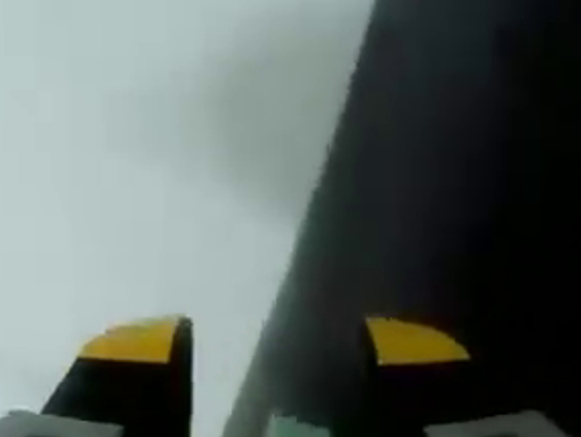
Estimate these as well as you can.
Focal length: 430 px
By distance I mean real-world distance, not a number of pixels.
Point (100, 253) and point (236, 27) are 37.0 cm apart.
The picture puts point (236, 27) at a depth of 41.0 cm.
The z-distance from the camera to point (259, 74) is 43.6 cm.
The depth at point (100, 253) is 57.2 cm.
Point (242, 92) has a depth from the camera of 44.7 cm.
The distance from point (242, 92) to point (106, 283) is 36.4 cm.
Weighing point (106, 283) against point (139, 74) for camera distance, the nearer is point (139, 74).
